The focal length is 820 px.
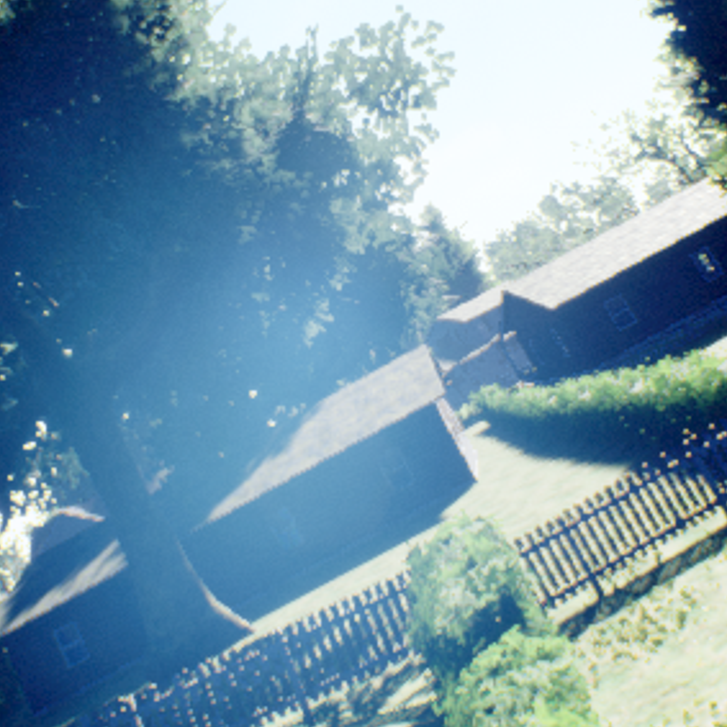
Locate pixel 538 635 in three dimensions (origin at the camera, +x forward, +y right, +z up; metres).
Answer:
(9.01, 1.79, -2.73)

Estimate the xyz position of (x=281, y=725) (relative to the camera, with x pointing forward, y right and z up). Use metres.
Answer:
(15.00, -1.43, -6.04)

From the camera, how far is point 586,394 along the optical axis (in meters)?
25.8

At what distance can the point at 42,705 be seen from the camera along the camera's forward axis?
3513cm

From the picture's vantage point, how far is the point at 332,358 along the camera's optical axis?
176 ft

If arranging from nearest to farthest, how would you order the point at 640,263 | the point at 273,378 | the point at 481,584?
the point at 481,584 < the point at 273,378 < the point at 640,263

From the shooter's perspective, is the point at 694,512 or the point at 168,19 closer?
the point at 694,512

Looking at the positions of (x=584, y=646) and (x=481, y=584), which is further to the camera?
(x=584, y=646)

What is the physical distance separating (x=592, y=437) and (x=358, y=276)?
2804 centimetres

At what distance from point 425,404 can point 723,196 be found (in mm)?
19110

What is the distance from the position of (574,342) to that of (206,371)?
1932cm

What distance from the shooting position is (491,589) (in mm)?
9118

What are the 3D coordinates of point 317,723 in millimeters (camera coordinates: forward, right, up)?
(14083, -766, -5621)

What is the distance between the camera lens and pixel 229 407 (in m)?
58.5

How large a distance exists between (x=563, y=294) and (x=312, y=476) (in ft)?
49.7

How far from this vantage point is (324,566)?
33.0m

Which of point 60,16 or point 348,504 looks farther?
point 348,504

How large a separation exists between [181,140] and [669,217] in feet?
98.6

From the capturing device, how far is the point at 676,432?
68.0ft

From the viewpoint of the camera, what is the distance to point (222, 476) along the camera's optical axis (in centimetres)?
3661

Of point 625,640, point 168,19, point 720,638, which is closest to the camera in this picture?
point 720,638

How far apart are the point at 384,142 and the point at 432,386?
9.98m

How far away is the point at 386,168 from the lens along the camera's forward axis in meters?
28.3
